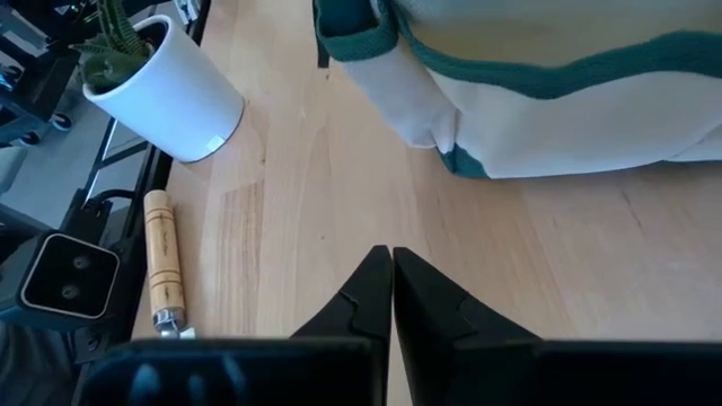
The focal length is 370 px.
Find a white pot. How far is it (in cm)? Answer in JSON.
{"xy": [176, 103], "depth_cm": 23.5}
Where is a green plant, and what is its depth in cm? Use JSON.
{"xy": [116, 52], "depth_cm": 22.1}
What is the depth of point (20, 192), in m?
2.299
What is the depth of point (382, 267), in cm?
8.9
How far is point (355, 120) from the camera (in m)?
0.228
